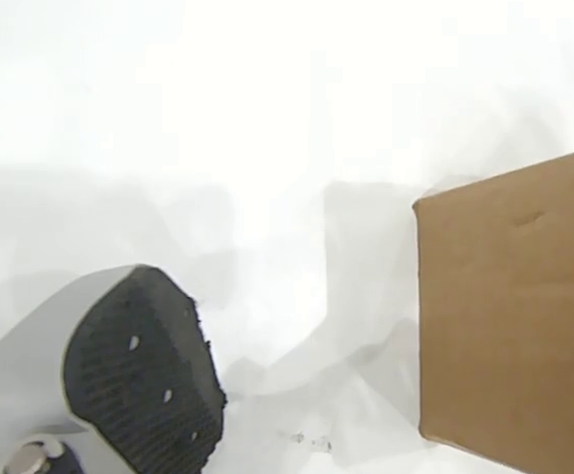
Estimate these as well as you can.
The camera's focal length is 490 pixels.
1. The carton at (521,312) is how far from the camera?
Approximately 11.6 centimeters
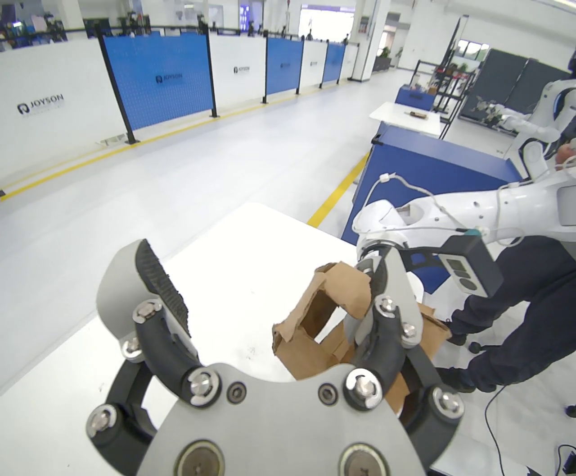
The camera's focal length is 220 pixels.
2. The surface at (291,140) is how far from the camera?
Approximately 283.2 centimeters
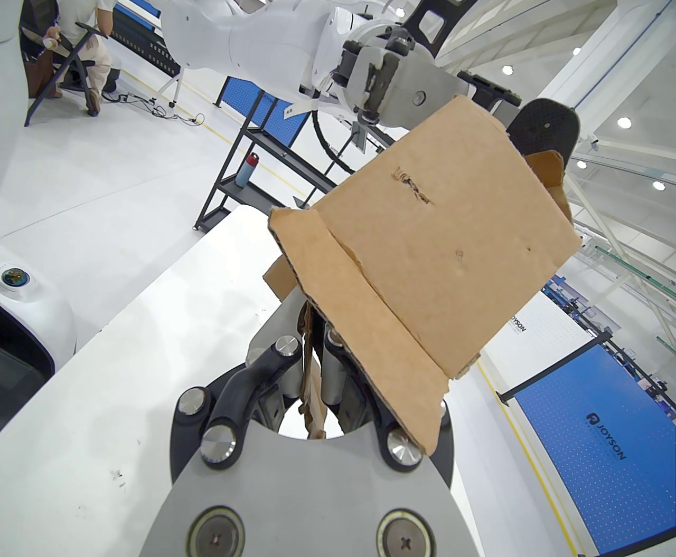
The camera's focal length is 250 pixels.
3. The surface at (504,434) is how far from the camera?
Approximately 203.7 centimeters
